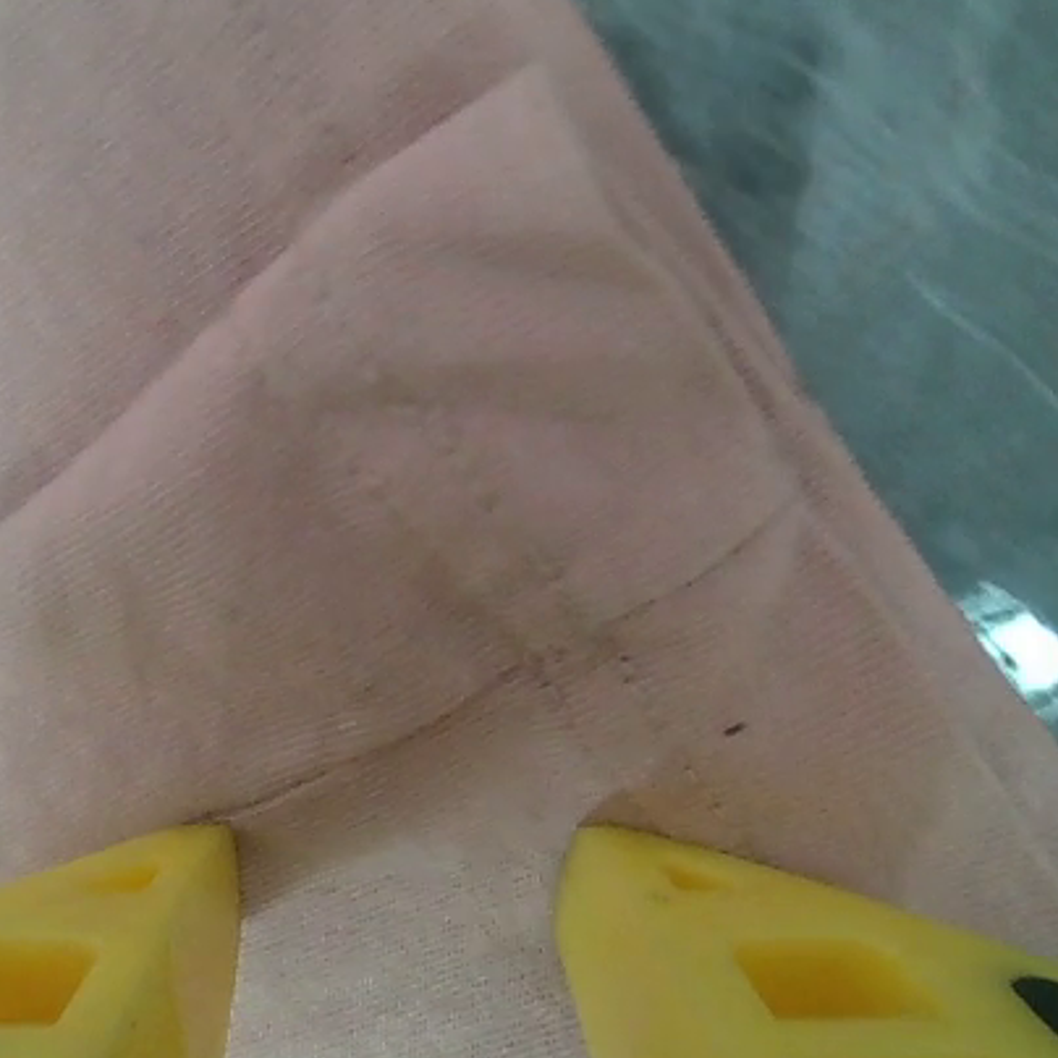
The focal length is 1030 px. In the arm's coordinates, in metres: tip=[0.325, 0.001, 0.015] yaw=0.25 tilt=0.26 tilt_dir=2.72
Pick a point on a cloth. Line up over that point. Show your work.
Cloth: at (168, 362)
Spot straight below the gripper: (412, 871)
Gap right in the image ≈ -0.020 m
Gap up in the image ≈ 0.046 m
Image right, in the arm's axes = (cos(yaw), sin(yaw)) = (cos(0.25), sin(0.25)) = (0.969, 0.247)
Image up, in the arm's axes = (-sin(yaw), cos(yaw)) = (-0.247, 0.969)
Move = gap right · image right + gap up · image up = -0.020 · (0.969, 0.247) + 0.046 · (-0.247, 0.969) = (-0.031, 0.040) m
New position = tip + move = (0.325, 0.001) + (-0.031, 0.040) = (0.294, 0.041) m
Length of the move = √((-0.031)² + 0.040²) = 0.051 m
Lined up already (within 0.02 m)? 0.051 ≥ 0.02, so no
